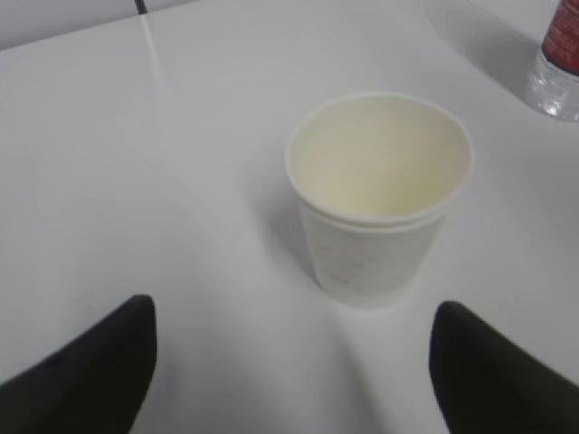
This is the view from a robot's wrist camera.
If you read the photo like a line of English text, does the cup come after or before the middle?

after

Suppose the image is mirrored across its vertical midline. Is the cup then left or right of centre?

left

